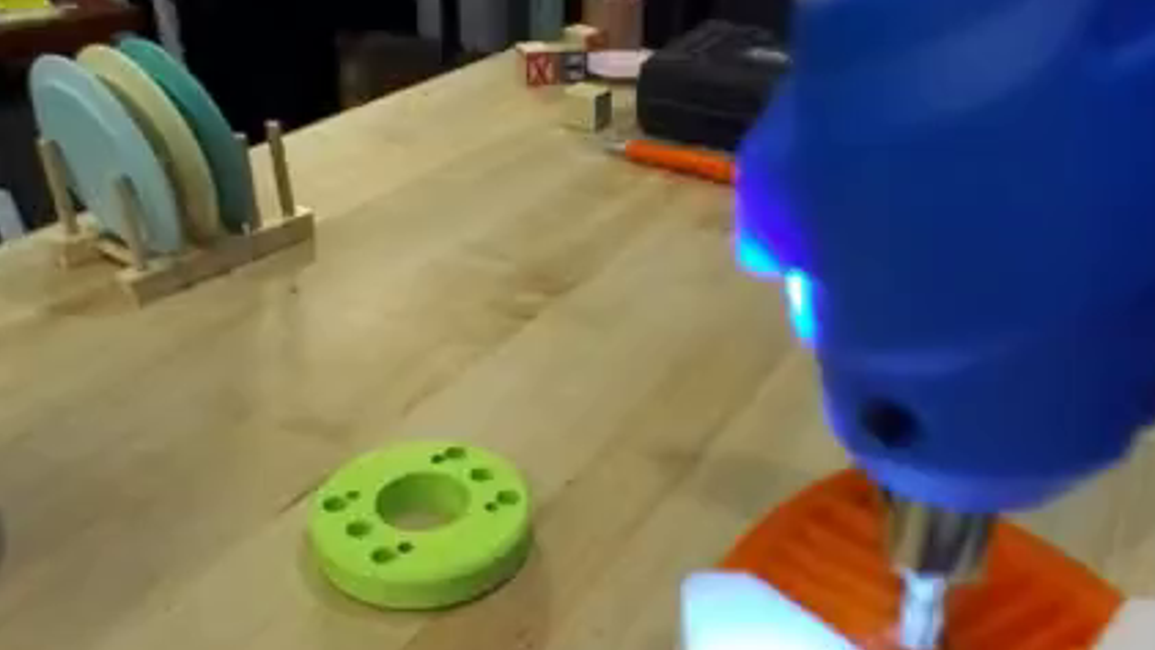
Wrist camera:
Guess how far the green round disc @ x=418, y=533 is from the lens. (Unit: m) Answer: 0.393 m
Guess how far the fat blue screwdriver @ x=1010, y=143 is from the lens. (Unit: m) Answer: 0.101 m
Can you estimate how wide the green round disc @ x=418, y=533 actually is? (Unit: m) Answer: 0.085 m
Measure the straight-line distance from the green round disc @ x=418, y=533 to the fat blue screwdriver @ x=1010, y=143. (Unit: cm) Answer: 32.4 cm
